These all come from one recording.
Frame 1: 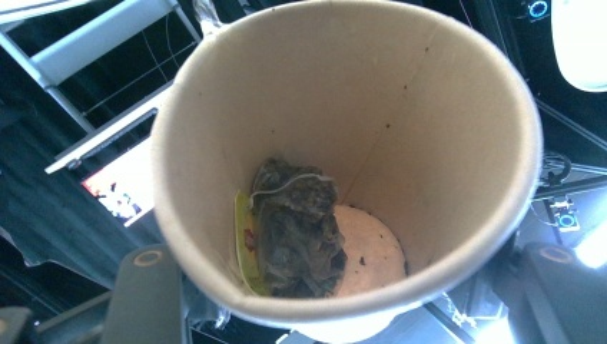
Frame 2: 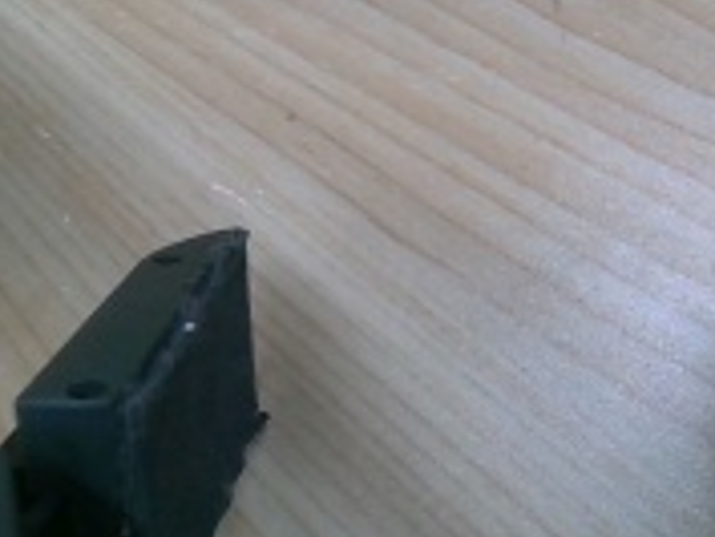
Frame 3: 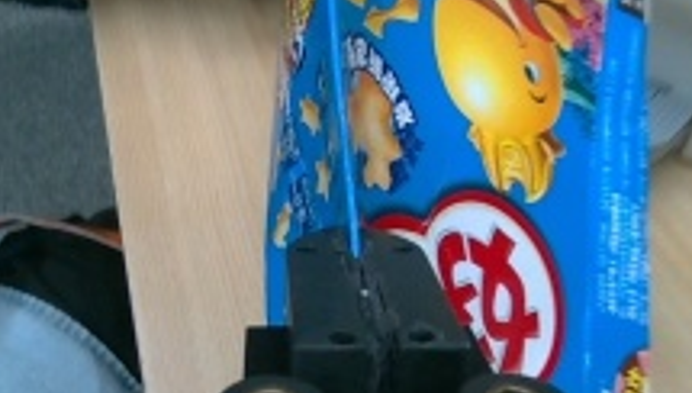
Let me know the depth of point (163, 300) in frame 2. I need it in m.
Around 0.08 metres
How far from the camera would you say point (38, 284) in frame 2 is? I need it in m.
Around 0.12 metres
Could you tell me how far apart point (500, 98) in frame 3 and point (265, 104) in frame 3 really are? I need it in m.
Around 0.19 metres
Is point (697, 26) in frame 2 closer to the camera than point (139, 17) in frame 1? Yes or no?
Yes
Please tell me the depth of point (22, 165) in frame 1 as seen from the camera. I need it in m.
Around 1.61 metres
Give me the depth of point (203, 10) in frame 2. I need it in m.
Around 0.14 metres
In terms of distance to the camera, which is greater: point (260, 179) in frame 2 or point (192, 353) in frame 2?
Point (260, 179) in frame 2
